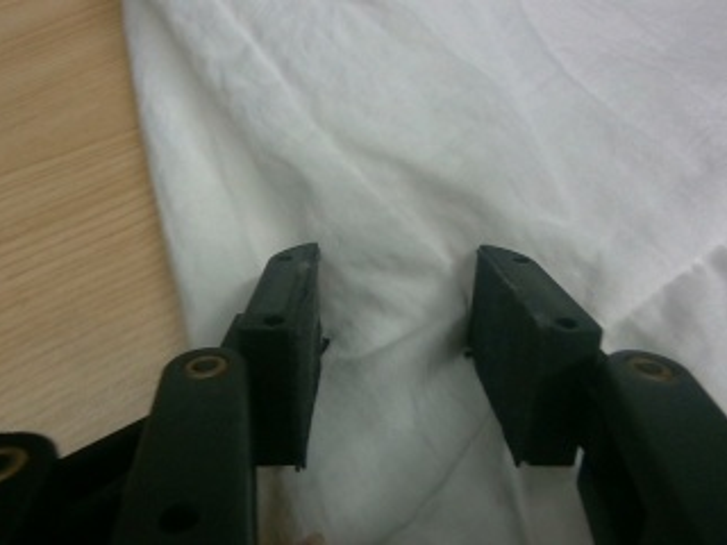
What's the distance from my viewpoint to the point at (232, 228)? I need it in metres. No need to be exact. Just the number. 0.12
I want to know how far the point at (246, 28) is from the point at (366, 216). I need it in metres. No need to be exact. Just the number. 0.08
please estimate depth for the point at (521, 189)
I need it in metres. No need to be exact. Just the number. 0.13
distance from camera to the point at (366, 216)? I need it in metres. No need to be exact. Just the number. 0.11
